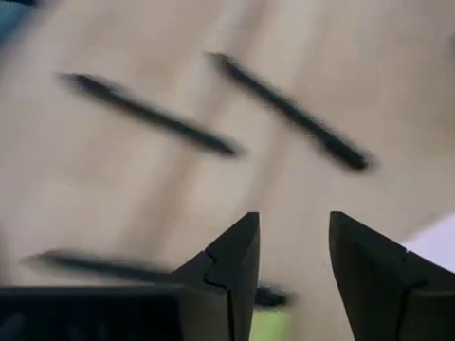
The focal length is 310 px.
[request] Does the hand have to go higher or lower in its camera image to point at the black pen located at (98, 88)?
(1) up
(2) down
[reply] 1
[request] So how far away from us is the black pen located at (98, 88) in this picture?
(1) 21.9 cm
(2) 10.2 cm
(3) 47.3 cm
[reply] 1
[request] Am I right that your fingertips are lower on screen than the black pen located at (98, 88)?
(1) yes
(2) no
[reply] 1
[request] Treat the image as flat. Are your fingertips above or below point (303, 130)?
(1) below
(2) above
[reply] 1
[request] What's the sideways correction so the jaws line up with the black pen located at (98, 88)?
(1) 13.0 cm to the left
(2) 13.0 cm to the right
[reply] 1
